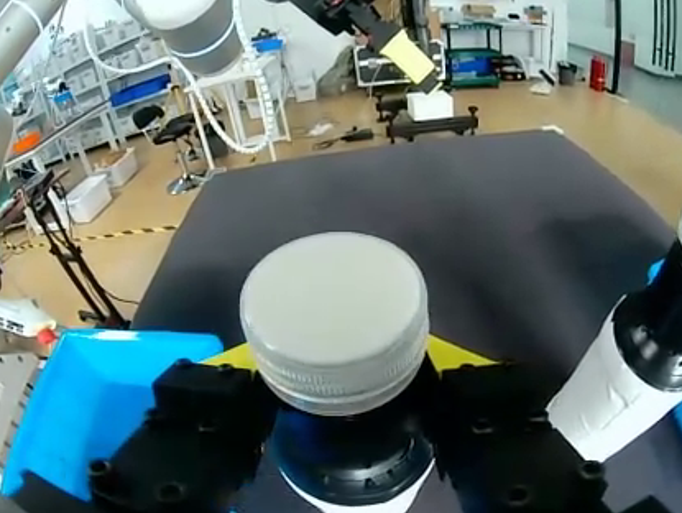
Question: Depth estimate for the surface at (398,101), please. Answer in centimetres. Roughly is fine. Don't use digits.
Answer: Two hundred sixty-one centimetres

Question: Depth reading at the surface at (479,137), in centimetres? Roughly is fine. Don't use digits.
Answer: Fifty-seven centimetres

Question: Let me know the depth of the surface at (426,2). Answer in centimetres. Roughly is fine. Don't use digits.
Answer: One hundred eighty-one centimetres

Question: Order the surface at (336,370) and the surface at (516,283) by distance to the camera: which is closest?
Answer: The surface at (336,370)

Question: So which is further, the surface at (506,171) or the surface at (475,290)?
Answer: The surface at (506,171)

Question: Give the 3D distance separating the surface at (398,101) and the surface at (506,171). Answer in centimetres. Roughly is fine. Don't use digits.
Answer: Two hundred forty-three centimetres

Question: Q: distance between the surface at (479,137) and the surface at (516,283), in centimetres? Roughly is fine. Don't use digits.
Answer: Thirty-six centimetres

